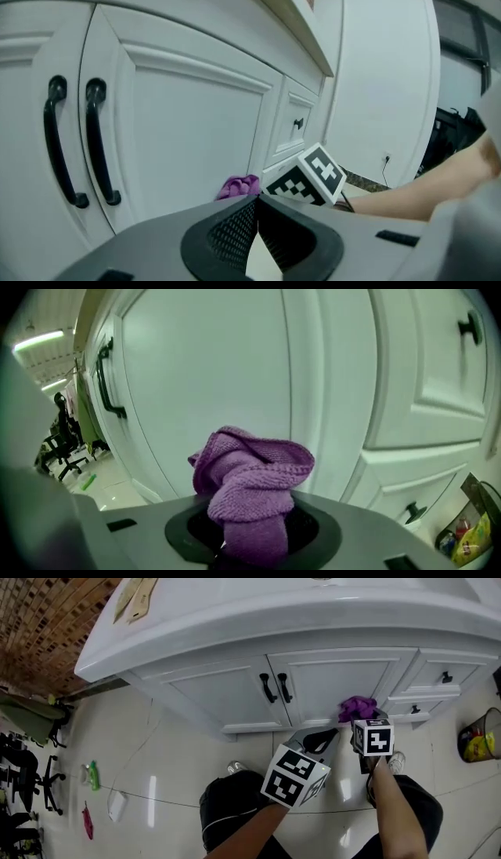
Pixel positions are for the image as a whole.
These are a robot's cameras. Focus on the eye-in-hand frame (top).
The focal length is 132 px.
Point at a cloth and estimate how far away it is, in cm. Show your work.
Location: (238, 187)
Endpoints: (221, 188), (259, 183)
Size in the image = √((259 - 221)² + (188 - 183)²) = 38 px
Actual size ≈ 7.0 cm
Depth = focal length × actual size / size in the image = 132 × 7.0 / 38 = 24.3 cm
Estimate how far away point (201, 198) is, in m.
0.192
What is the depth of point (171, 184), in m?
0.145
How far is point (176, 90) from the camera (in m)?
0.123
